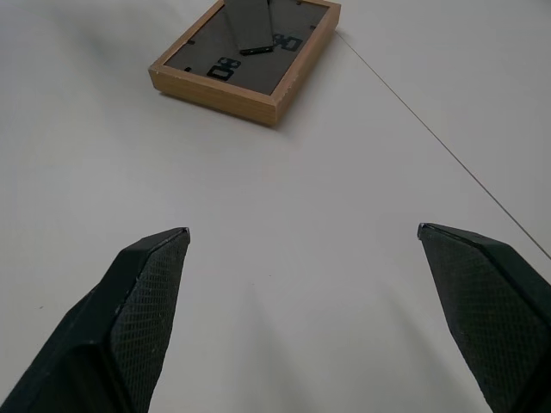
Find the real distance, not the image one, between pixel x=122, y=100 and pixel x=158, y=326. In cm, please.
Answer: 24.4 centimeters
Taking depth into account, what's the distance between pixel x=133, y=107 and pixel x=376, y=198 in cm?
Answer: 19.7 centimeters
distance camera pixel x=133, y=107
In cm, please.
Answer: 26.8 centimeters
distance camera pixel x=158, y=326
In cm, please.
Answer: 7.6 centimeters
